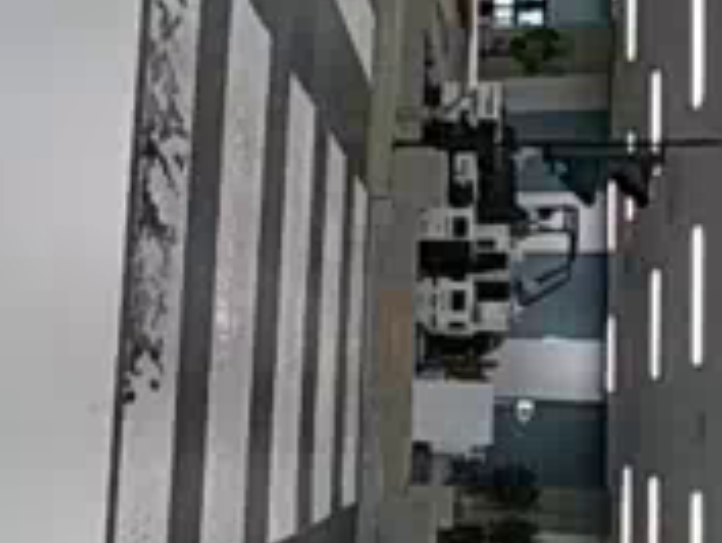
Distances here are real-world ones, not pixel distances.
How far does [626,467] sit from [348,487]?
7594 millimetres

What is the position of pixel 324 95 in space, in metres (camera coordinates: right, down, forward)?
(-0.231, -0.990, 5.106)

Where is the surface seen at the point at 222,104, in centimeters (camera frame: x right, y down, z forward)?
(-51.8, -61.3, 324.5)

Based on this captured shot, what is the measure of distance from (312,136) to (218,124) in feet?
5.269

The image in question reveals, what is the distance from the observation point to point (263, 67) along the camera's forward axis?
3.791 m

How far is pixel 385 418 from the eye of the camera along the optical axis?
716.5cm

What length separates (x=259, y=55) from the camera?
12.272 feet

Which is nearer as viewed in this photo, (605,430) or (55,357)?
(55,357)

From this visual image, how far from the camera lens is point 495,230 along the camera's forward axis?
1008.7 centimetres

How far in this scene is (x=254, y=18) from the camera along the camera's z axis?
3.687 metres

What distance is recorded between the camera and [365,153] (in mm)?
6432

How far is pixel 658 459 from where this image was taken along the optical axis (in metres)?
10.310

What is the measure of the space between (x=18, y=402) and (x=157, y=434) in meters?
2.238

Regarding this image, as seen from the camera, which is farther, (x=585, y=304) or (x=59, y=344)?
(x=585, y=304)

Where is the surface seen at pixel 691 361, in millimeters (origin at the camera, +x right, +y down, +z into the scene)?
(2989, 847, 8753)

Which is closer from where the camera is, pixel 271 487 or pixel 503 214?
pixel 271 487

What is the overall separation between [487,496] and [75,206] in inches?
558.68

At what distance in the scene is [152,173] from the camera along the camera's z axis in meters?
2.597

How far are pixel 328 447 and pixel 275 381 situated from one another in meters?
1.401

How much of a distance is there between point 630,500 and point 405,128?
7.113m

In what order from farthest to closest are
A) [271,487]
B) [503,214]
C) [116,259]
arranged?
1. [503,214]
2. [271,487]
3. [116,259]

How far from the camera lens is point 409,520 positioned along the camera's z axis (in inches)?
260.07

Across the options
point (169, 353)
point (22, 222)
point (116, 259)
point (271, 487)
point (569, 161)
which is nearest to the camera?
point (22, 222)
